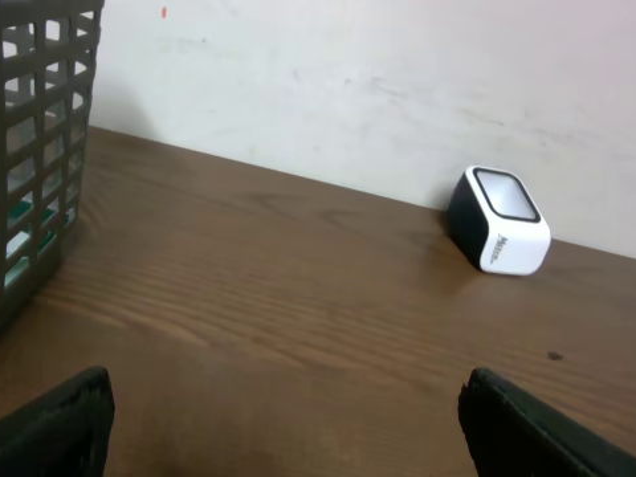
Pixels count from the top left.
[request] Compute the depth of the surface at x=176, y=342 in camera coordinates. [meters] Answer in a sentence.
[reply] The surface at x=176, y=342 lies at roughly 0.305 meters from the camera.
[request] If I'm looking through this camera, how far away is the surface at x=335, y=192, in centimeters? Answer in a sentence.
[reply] The estimated depth of the surface at x=335, y=192 from the camera is 60.2 centimeters.
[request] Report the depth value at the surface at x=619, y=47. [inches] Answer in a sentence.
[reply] Along the camera's viewing axis, the surface at x=619, y=47 is 21.2 inches out.
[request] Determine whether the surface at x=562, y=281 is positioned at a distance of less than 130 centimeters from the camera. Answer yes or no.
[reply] Yes.
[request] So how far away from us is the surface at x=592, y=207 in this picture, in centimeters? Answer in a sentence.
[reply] Measured from the camera, the surface at x=592, y=207 is 64.5 centimeters away.
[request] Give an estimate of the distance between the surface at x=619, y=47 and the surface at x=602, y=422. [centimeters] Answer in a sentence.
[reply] Measured in 3D, the distance from the surface at x=619, y=47 to the surface at x=602, y=422 is 43.6 centimeters.
